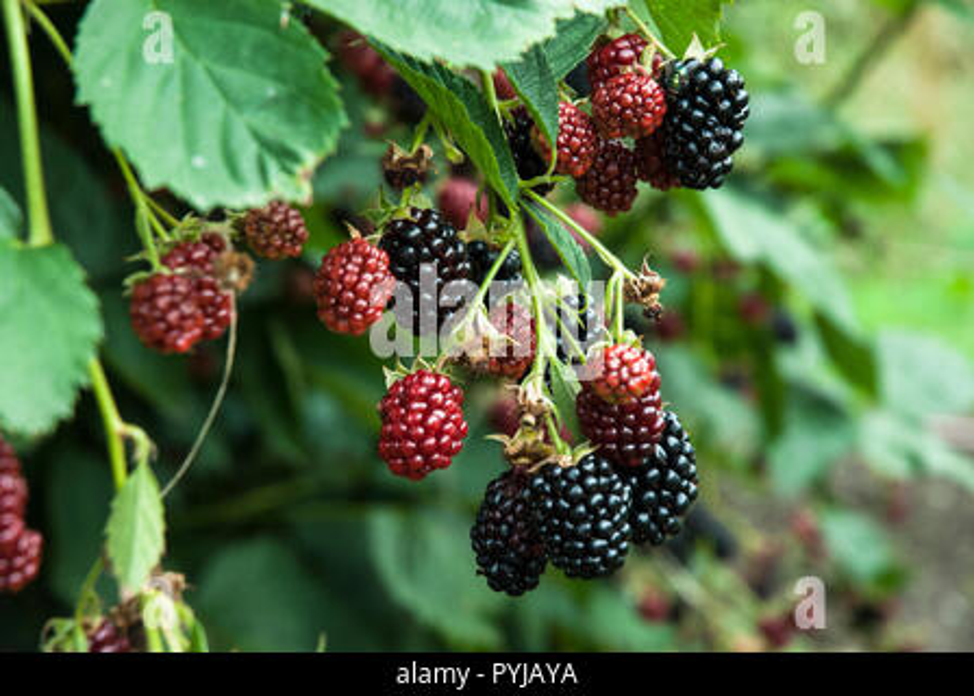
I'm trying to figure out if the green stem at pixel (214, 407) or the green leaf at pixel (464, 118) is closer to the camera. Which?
green leaf
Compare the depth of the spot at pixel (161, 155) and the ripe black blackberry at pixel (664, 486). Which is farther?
ripe black blackberry at pixel (664, 486)
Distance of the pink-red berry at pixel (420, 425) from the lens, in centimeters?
26
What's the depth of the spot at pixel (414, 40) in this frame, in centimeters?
24
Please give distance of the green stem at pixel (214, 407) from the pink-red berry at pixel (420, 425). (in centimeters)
6
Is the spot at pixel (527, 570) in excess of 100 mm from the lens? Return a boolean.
True
